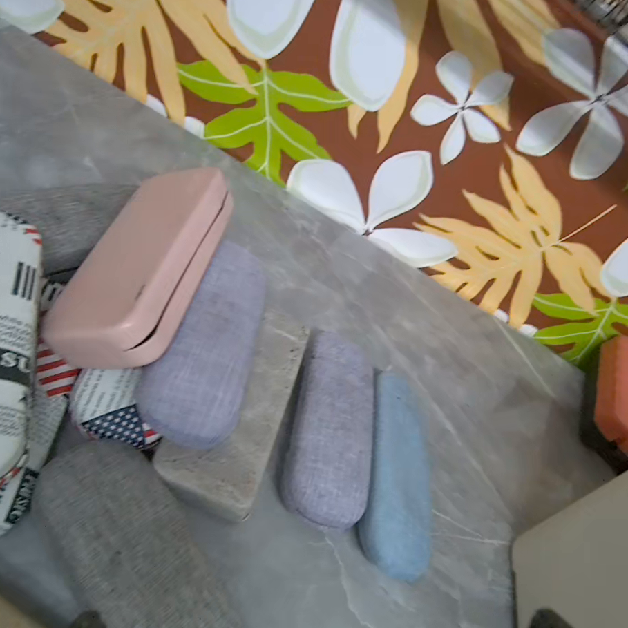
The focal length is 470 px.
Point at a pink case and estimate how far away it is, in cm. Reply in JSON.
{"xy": [113, 319], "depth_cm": 24.9}
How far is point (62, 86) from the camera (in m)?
0.454
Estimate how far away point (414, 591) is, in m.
0.340
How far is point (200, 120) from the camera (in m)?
0.536
